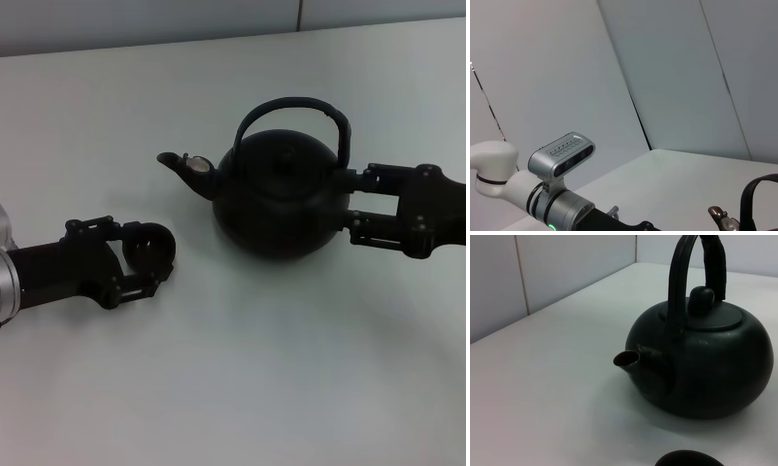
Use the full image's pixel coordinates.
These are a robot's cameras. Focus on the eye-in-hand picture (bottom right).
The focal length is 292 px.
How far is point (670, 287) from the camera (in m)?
0.225
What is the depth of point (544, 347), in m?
0.390
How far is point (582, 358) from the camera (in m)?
0.363
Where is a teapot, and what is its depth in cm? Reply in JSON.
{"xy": [700, 360], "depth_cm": 22.7}
